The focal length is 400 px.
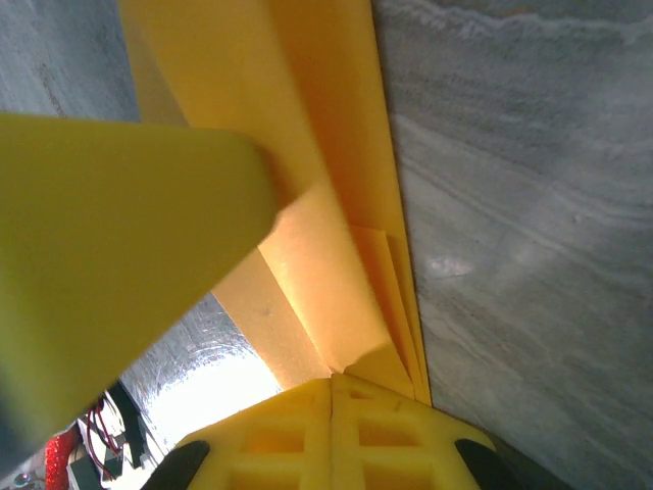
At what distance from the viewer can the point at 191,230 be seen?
0.161ft

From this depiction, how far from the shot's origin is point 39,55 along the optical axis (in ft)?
0.726

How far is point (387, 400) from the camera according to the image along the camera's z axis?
7.7 cm

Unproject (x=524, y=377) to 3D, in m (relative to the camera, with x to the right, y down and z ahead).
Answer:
(0.030, 0.020, 0.059)

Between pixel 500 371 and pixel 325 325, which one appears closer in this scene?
pixel 500 371

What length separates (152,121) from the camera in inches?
5.18

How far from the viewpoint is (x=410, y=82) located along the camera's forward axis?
6.0 centimetres

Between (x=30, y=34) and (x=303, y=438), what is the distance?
0.896 ft

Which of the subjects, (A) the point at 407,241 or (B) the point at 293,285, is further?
(B) the point at 293,285

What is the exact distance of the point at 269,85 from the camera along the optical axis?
0.262 feet

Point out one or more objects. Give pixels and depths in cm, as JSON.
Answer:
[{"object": "orange paper", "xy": [327, 153], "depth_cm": 7.3}]

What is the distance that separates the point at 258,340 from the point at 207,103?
6.8cm

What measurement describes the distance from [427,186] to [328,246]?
0.98 inches

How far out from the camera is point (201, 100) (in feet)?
0.332

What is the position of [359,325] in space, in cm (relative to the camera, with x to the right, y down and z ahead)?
(0.6, 1.6, 8.0)

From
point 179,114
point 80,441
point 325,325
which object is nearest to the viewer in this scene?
point 325,325

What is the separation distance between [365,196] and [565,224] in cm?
3.2

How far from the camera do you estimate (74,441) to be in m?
0.706
